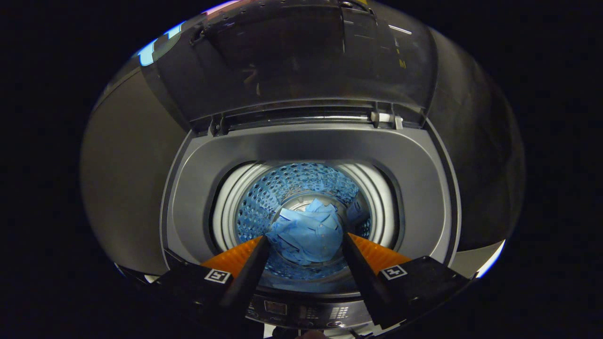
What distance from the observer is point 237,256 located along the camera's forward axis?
0.333 ft

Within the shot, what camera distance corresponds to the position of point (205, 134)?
0.751 ft

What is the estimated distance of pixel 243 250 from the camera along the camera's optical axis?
0.11 metres

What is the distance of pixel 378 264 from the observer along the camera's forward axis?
0.267 feet

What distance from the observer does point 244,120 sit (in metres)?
0.22

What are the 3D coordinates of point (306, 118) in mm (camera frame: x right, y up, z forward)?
(2, 97, 213)

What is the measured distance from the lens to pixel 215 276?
0.06 meters

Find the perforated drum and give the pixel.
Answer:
(264,197)

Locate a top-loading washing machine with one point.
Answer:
(311, 146)

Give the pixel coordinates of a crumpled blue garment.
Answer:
(306, 233)

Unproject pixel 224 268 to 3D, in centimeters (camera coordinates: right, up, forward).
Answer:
(-5.8, -7.6, 8.0)

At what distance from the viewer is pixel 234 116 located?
21.5cm

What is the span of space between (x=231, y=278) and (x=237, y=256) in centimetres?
3.7

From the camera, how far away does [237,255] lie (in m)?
0.10
